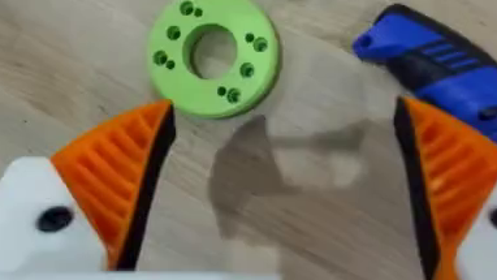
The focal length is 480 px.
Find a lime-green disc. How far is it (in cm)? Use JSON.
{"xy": [214, 8], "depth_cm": 32.1}
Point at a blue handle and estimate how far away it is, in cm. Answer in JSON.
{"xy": [441, 67], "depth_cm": 28.3}
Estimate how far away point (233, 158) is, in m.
0.329
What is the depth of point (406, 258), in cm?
30.8
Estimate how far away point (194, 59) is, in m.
0.336
